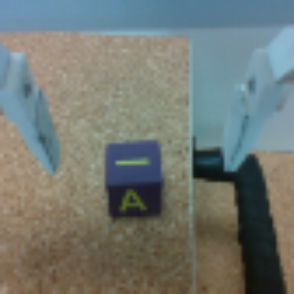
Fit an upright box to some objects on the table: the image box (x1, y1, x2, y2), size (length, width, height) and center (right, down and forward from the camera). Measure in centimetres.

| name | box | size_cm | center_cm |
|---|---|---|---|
| purple cube | [105, 140, 164, 217] | [3.5, 3.4, 3.8] | [-0.8, 2.2, 24.1] |

